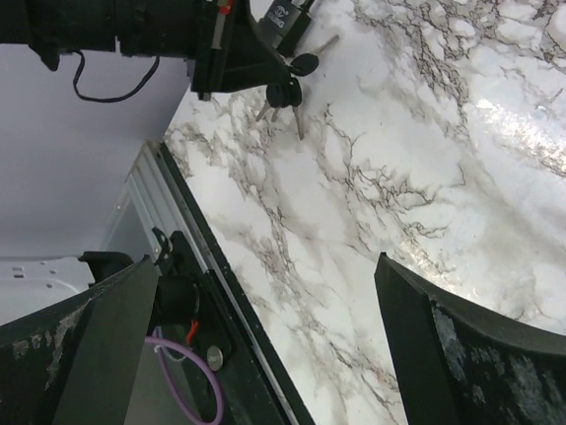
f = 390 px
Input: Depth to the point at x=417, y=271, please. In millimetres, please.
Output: ~310 millimetres.
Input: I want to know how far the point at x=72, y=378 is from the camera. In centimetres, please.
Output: ~8.9 centimetres.
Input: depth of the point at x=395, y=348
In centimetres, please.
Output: ~12.5 centimetres.
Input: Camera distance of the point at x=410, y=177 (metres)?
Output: ~0.321 metres.
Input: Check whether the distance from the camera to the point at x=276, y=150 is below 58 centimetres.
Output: Yep.
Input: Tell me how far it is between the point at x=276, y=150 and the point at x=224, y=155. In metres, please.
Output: ~0.095 metres.
